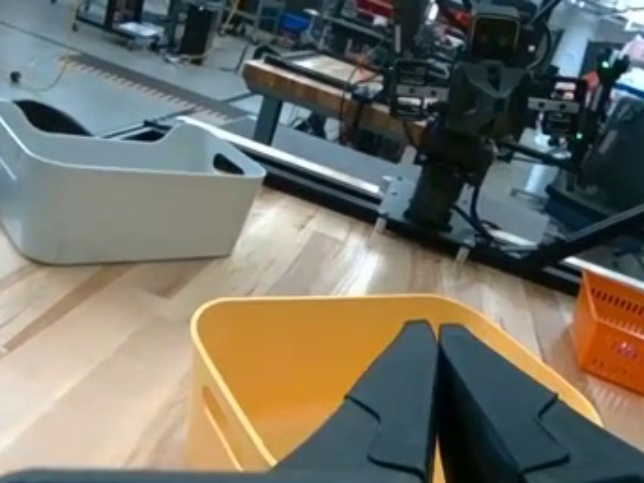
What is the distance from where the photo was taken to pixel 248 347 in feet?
1.107

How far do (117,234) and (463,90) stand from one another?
1.097 feet

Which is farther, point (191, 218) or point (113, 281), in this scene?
point (191, 218)

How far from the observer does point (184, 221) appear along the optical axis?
1.664 ft

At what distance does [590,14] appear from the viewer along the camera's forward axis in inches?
167.42

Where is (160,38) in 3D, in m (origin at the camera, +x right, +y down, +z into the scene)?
(-1.413, -1.793, 5.529)

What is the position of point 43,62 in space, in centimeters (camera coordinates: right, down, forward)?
(-187.5, -121.6, 432.7)

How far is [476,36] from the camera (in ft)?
1.865

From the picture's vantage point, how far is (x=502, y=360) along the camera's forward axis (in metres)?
0.084

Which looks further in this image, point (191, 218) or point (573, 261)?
point (573, 261)

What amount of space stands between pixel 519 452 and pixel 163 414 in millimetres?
317

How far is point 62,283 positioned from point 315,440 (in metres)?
0.420

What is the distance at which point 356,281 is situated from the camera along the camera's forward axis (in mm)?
590

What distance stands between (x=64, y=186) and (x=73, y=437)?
18.5 centimetres

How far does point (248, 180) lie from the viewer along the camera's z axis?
0.526 m

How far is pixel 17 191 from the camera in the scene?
454 millimetres

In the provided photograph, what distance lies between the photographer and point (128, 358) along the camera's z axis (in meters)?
0.387

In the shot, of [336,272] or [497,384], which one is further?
[336,272]

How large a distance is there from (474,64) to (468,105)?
1.72 inches

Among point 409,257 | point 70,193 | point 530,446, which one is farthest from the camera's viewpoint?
point 409,257

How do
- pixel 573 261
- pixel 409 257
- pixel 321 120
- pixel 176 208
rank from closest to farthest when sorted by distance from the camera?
pixel 176 208 → pixel 409 257 → pixel 573 261 → pixel 321 120

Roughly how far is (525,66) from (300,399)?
1.304ft

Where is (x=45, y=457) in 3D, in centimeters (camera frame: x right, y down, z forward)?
(-12.9, 10.2, 29.8)
